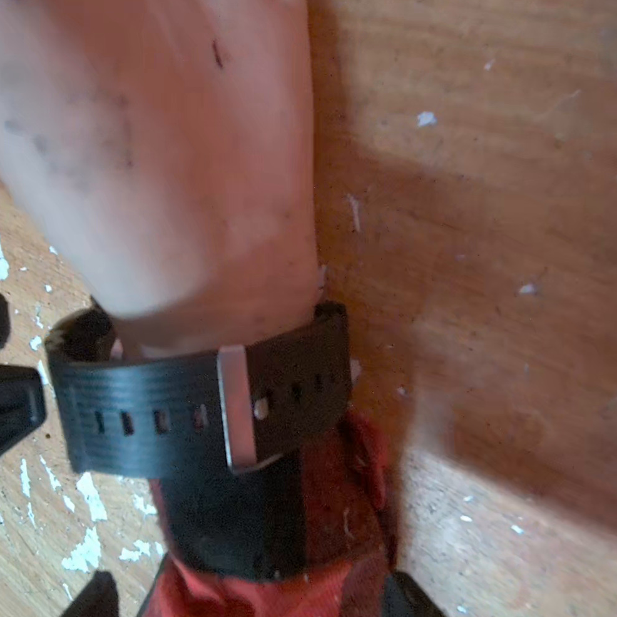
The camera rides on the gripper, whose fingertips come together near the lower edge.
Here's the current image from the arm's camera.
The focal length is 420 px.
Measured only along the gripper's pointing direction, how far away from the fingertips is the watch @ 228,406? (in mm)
14
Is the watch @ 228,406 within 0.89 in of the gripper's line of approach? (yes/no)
No.
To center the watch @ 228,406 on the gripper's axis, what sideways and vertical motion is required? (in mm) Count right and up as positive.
(-6, 39)
